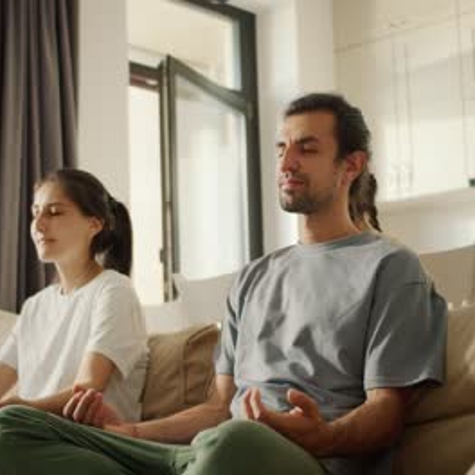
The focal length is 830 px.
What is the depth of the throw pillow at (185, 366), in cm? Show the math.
Edges: (215, 324), (143, 419)
Actual size: about 27.8 cm
Size in the image = sqrt((215 - 143)^2 + (419 - 324)^2) = 119 px
Depth = focal length * actual size / size in the image = 830 * 27.8 / 119 = 193.9 cm
